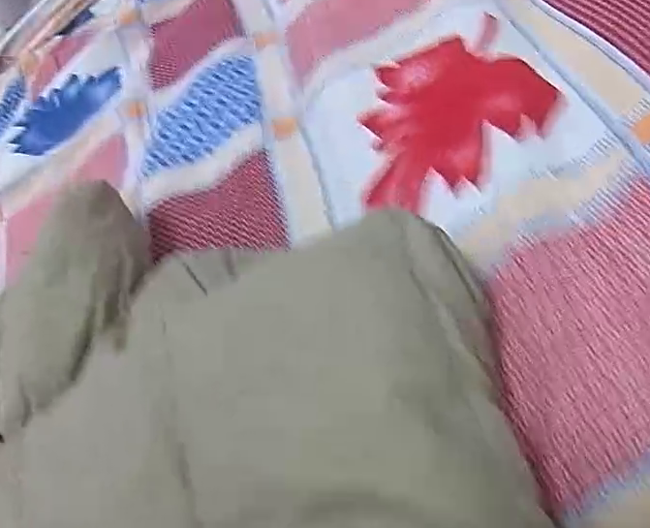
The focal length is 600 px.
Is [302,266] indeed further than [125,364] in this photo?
No

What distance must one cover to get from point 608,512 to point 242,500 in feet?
0.379

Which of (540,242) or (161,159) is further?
(161,159)

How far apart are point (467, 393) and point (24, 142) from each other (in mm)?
514

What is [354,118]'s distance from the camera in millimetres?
328

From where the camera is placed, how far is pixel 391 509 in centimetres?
15.9

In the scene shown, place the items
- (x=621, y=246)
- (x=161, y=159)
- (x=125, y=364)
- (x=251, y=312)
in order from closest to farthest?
(x=621, y=246)
(x=251, y=312)
(x=125, y=364)
(x=161, y=159)

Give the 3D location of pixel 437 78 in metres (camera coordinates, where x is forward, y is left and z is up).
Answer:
(0.306, -0.056, 0.101)

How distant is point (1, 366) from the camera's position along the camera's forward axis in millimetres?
296

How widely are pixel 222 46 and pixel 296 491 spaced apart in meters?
0.397

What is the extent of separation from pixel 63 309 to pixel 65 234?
3.9 centimetres

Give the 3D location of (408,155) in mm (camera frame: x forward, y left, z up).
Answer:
(287, -39, 54)

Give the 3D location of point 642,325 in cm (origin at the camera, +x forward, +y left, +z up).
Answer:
(17.2, -10.1, -1.6)

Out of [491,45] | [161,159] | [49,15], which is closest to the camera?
[491,45]

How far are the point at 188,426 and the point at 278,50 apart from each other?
0.314 metres

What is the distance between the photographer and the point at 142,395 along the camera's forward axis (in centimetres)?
22.4

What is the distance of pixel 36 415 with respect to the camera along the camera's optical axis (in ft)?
0.849

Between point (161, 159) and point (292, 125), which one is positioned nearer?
point (292, 125)

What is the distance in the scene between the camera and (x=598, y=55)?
10.17 inches

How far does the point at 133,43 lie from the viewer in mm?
564

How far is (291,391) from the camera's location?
0.197 m

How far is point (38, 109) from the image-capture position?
53.5 centimetres
